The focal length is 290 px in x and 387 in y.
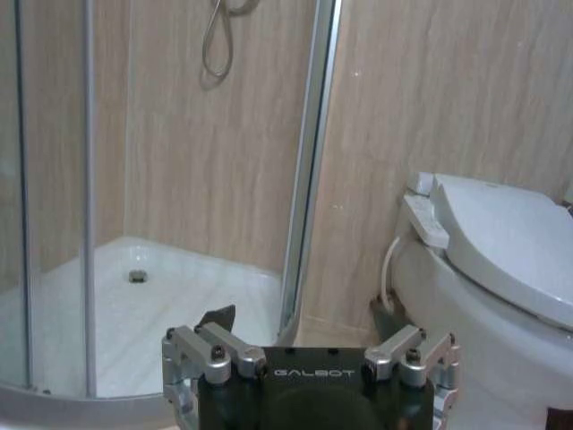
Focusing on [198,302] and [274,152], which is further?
[274,152]

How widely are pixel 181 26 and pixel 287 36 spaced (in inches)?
17.87

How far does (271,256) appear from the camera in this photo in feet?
4.36

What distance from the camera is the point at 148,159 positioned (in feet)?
4.30

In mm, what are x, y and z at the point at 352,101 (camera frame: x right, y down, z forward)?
(253, -362, 1234)

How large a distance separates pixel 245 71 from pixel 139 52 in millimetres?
468

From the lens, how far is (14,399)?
1.848 feet

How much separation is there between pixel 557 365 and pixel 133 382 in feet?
3.22

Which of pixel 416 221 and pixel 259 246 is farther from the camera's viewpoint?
pixel 259 246

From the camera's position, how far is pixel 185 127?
128.4 cm

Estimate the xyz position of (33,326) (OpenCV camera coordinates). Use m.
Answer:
(-0.516, 0.165, 0.577)

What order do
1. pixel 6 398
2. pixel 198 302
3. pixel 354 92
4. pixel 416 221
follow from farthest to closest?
pixel 354 92, pixel 198 302, pixel 416 221, pixel 6 398

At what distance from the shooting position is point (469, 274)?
752mm

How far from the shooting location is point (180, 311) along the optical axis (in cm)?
105.5

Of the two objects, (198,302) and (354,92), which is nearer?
(198,302)

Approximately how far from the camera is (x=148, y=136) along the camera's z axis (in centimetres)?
129.8

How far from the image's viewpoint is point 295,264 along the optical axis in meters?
0.93

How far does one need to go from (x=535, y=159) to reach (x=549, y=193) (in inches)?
4.90

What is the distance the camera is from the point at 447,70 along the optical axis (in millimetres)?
1197

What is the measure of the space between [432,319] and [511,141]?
2.435 feet

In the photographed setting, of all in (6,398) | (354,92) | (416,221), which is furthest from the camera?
(354,92)

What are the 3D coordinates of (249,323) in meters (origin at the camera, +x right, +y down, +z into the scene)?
(-0.154, 0.289, 1.049)

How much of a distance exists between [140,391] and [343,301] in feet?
2.85
